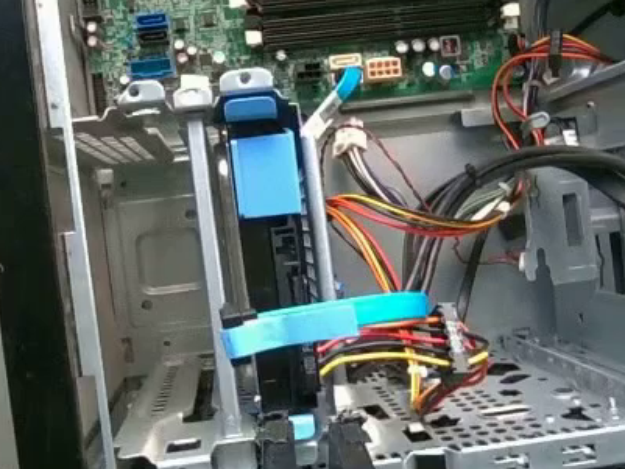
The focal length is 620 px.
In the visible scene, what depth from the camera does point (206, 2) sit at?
1.102ft

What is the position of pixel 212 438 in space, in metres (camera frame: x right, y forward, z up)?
(-0.035, 0.212, -0.071)

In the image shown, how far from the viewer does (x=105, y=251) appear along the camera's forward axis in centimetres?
34.1

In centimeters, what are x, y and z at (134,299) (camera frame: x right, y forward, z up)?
(-10.2, 34.8, -3.8)

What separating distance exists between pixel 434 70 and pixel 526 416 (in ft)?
0.63

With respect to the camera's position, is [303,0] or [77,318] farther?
[303,0]

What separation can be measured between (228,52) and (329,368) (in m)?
0.20

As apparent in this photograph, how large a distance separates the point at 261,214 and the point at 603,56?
219 mm

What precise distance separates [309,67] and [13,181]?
0.20 meters

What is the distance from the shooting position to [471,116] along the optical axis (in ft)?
1.19

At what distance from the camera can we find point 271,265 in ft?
0.68

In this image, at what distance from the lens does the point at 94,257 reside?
0.31 m

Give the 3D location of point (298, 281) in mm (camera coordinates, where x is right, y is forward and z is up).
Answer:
(-5, 208, -16)

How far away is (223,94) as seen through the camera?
19.9cm

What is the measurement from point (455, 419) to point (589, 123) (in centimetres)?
16.1

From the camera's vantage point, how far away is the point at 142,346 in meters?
0.35

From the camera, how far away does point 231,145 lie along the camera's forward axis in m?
0.20

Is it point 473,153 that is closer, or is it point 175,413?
point 175,413

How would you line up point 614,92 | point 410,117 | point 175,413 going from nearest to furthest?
1. point 175,413
2. point 614,92
3. point 410,117

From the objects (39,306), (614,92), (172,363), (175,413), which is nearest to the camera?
(39,306)

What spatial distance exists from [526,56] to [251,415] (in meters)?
0.24

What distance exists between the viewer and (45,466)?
0.18 meters

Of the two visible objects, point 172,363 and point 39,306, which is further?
point 172,363
